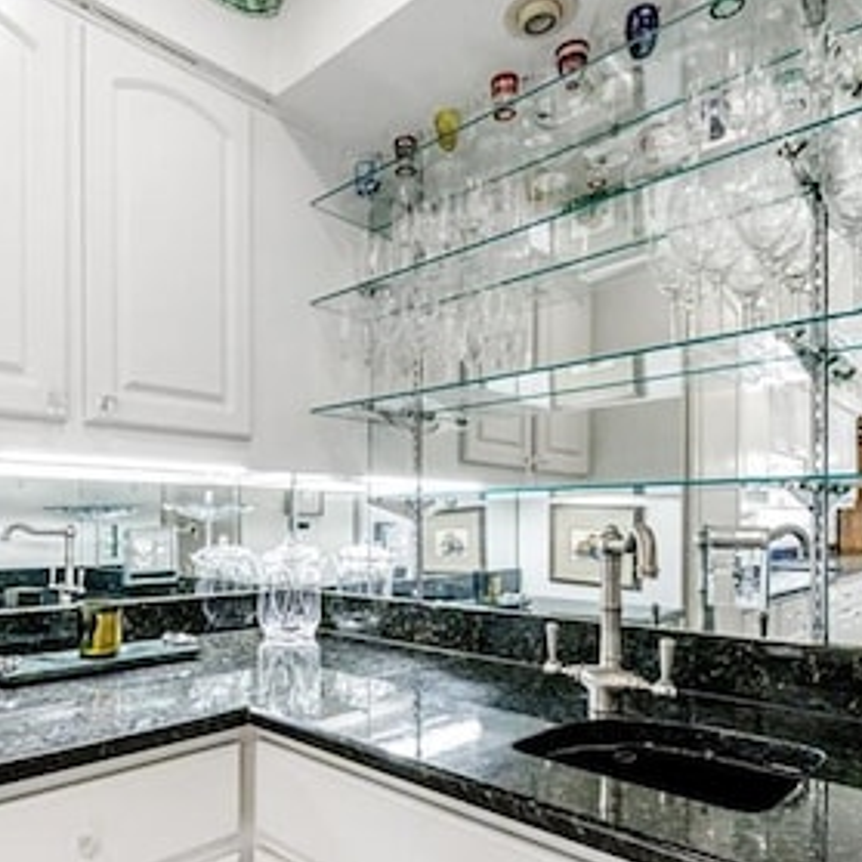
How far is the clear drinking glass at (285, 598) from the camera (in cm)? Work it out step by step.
Endpoints: (292, 541), (286, 643)
Real size ≈ 25.9 cm
Size in pixels = √((292 - 286)² + (643 - 541)²) = 102 px
Focal length ≈ 750 px
Depth = focal length · real size / size in pixels = 750 · 25.9 / 102 = 190.4 cm
